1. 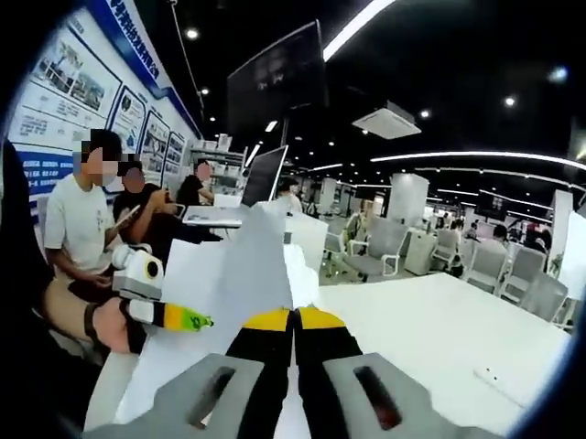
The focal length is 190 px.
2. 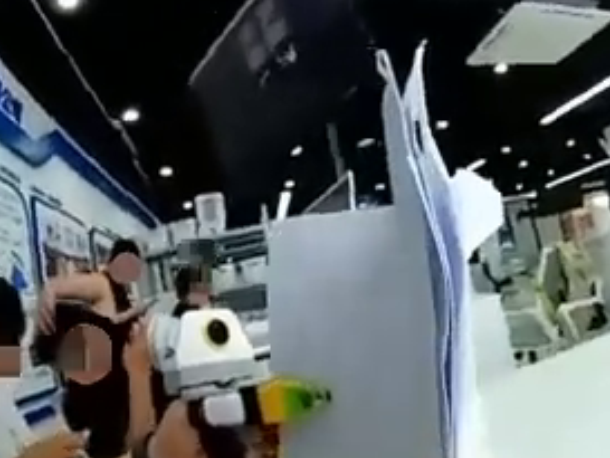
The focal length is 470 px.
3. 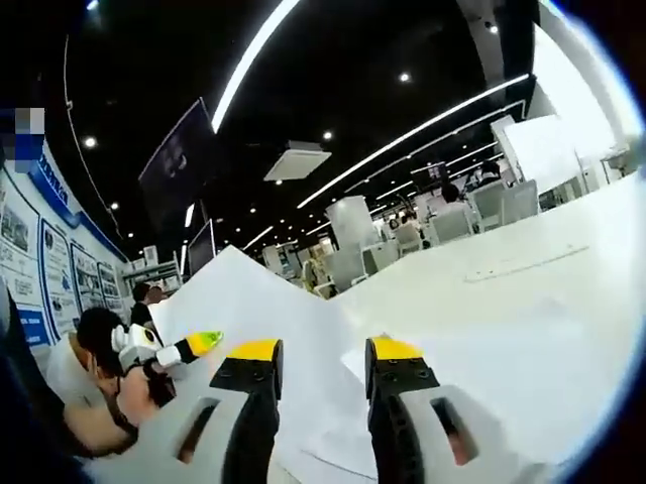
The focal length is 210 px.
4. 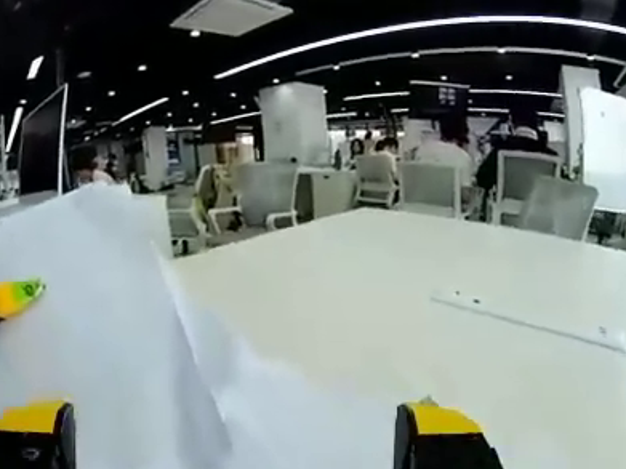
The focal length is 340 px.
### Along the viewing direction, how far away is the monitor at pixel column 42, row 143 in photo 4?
0.56 m

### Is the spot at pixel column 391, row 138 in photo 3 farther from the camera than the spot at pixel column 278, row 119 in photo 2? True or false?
True

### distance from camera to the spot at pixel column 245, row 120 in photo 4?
5.17 m

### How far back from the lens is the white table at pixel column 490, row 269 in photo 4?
0.53 m

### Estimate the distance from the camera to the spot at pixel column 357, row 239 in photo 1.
2.46 m

